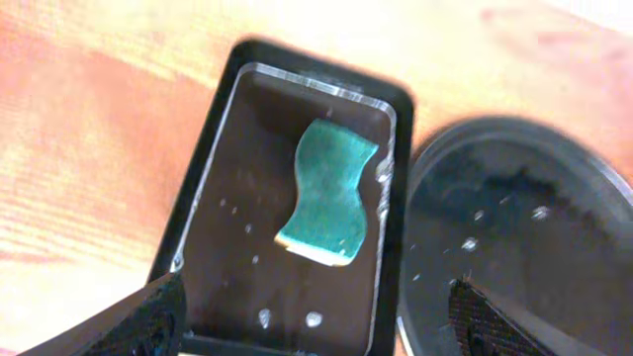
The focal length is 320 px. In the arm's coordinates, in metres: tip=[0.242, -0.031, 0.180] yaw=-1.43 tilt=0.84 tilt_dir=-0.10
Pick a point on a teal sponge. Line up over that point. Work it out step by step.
Teal sponge: pixel (321, 235)
Spot straight below the gripper: (258, 294)
Gap right in the image: about 0.046 m
Gap up in the image: about 0.047 m
Image right, in the arm's axes = (cos(yaw), sin(yaw)) = (cos(-1.43), sin(-1.43)) = (0.140, -0.990)
Image up, in the arm's axes = (-sin(yaw), cos(yaw)) = (0.990, 0.140)
Move = gap right * image right + gap up * image up = 0.046 * (0.140, -0.990) + 0.047 * (0.990, 0.140) = (0.053, -0.039) m
New position = tip + move = (0.242, -0.031) + (0.053, -0.039) = (0.295, -0.070) m
Length of the move = sqrt(0.053^2 + (-0.039)^2) = 0.066 m
Lined up before moving (within 0.02 m)? 0.066 >= 0.02, so no
